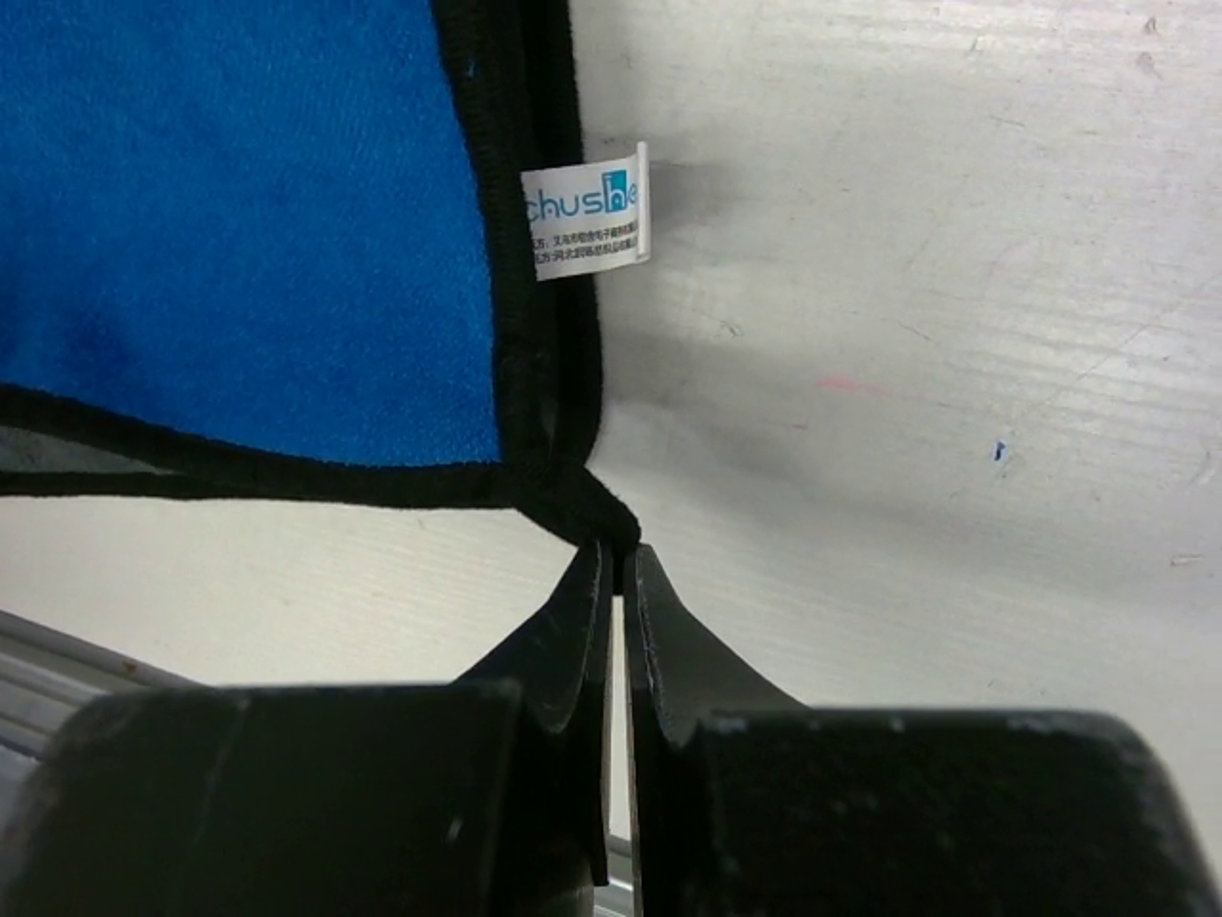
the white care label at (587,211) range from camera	13.9 cm
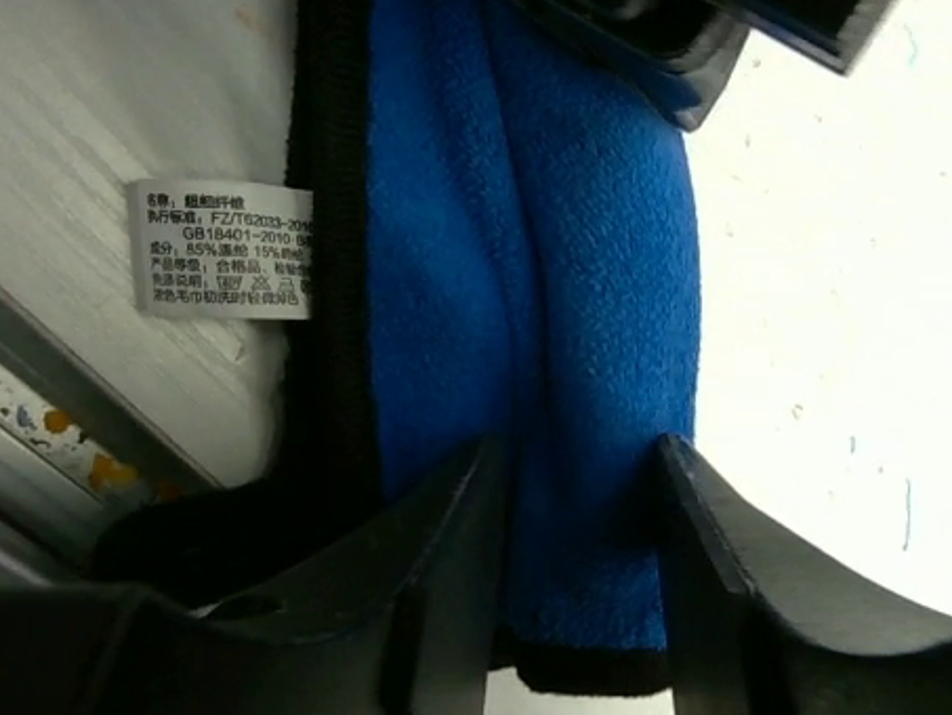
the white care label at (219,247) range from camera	13.1 cm
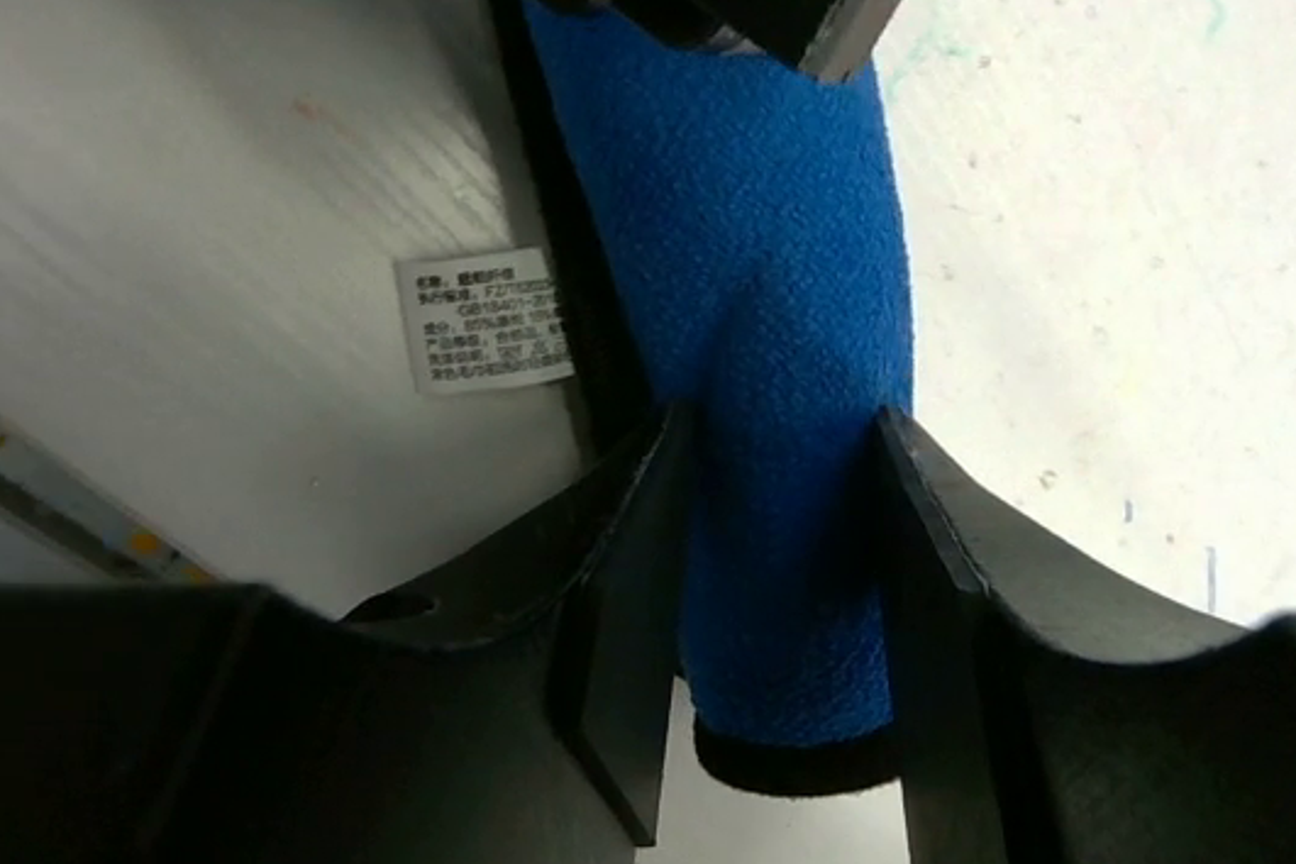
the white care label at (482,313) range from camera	15.0 cm
